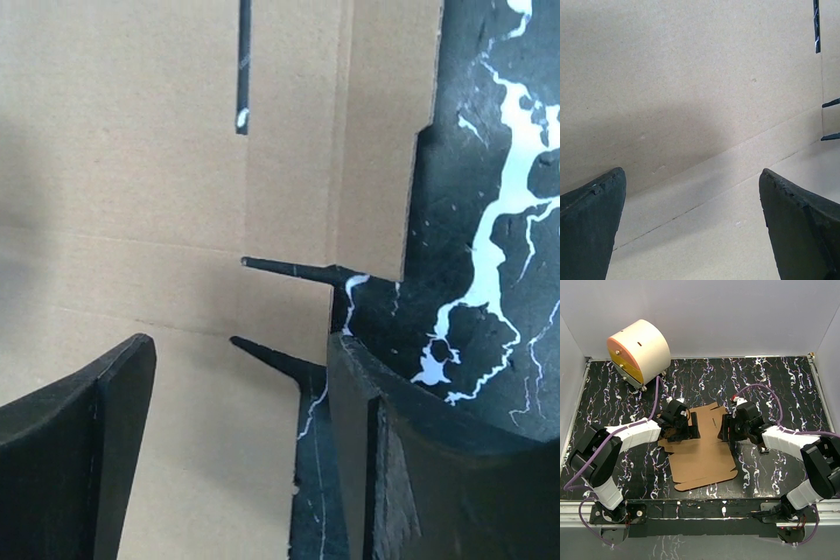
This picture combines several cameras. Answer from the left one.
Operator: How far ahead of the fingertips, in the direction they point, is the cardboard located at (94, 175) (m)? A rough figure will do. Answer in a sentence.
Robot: Ignoring sideways offset, the cardboard located at (94, 175) is ahead of the fingertips along the gripper's pointing direction by 0.07 m.
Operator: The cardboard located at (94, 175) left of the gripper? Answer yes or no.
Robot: yes
